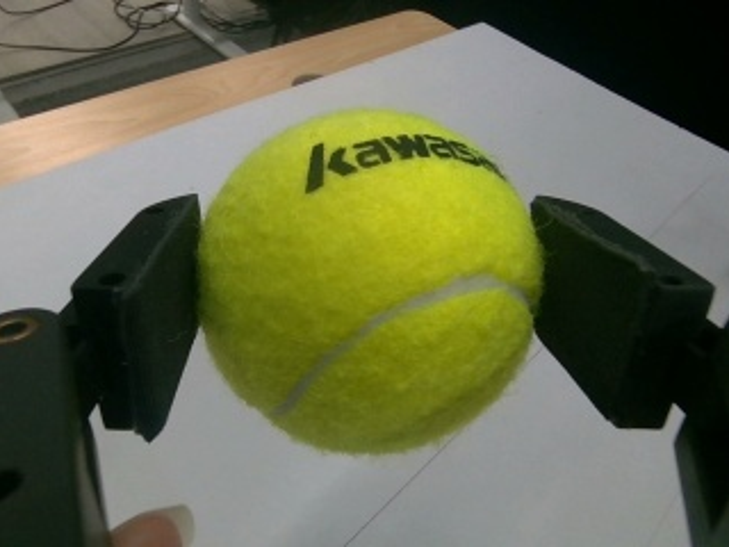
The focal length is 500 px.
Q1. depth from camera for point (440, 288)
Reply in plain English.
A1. Point (440, 288) has a depth from the camera of 68 mm.

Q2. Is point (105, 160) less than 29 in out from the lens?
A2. Yes.

